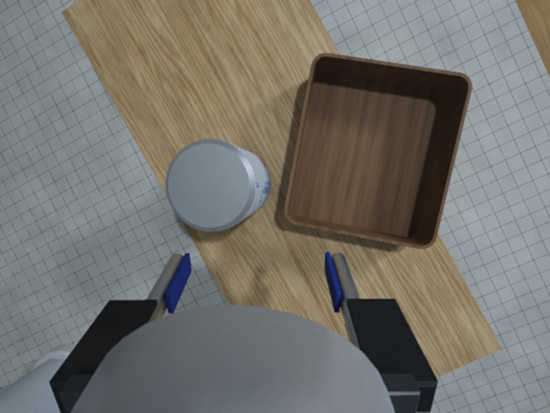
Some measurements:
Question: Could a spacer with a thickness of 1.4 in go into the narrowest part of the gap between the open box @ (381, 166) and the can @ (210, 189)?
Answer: Nope

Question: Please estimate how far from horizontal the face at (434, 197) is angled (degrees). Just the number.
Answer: 90

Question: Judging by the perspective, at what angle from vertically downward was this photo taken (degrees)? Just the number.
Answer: 8

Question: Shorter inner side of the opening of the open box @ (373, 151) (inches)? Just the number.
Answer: 5.4

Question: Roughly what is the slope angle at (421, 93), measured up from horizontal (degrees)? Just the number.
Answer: 0

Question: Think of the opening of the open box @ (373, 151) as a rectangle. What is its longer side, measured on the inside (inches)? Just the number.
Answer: 6.0

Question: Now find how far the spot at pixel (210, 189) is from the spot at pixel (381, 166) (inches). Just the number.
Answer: 7.3

